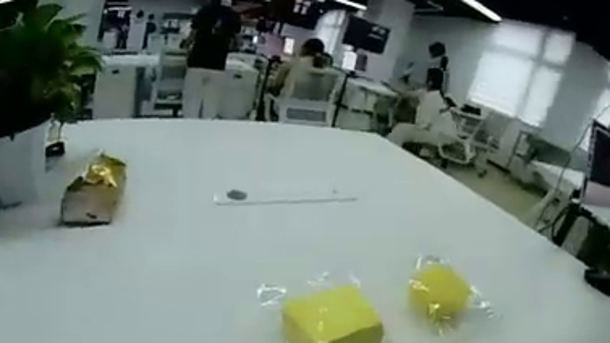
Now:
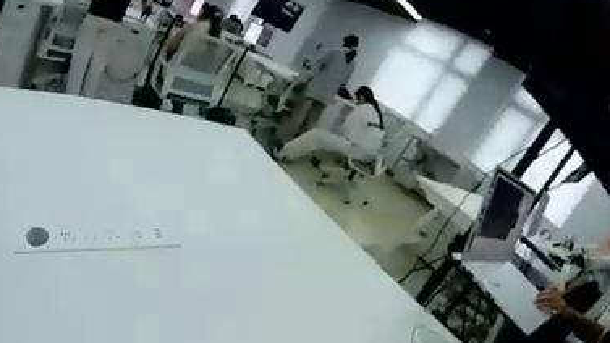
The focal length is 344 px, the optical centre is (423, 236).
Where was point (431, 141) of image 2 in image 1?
[539, 134]
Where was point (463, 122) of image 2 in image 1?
[565, 110]
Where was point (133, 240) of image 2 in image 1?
[317, 196]
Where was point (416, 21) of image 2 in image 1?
[496, 22]
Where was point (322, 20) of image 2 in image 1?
[409, 37]
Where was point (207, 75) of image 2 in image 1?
[319, 102]
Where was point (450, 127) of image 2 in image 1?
[554, 117]
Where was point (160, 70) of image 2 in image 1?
[272, 105]
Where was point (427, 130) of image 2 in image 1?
[533, 124]
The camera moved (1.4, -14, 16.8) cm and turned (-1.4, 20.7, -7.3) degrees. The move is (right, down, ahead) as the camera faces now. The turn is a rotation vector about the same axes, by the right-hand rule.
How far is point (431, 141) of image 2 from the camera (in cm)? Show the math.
Match in image 1: (539, 134)
Lens distortion: too large to triangulate
Depth by eye ≈ 509.7 cm
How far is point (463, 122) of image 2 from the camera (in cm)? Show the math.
Match in image 1: (565, 110)
Lens distortion: too large to triangulate
Depth by eye ≈ 497.2 cm
